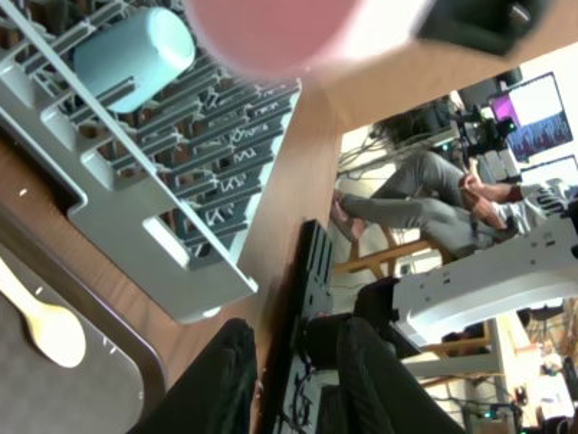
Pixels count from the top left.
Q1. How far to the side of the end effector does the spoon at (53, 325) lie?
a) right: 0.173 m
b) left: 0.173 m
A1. b

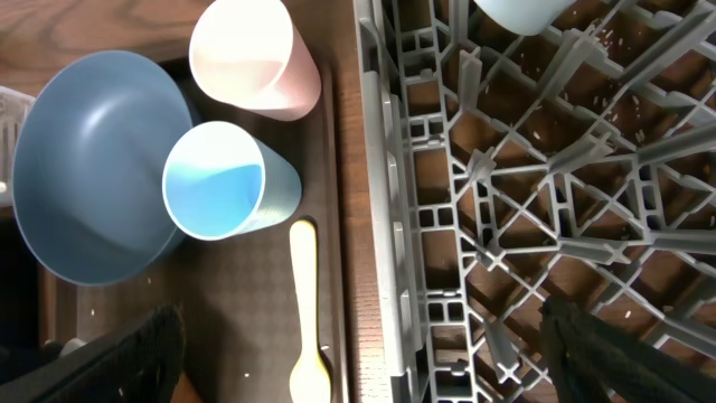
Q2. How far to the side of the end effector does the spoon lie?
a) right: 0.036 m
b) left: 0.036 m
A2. b

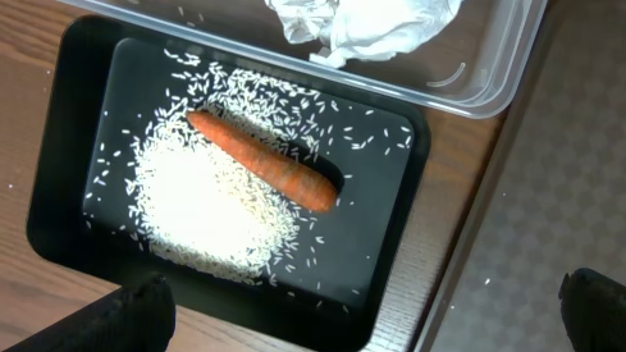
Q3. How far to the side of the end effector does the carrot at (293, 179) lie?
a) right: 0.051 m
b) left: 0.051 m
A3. b

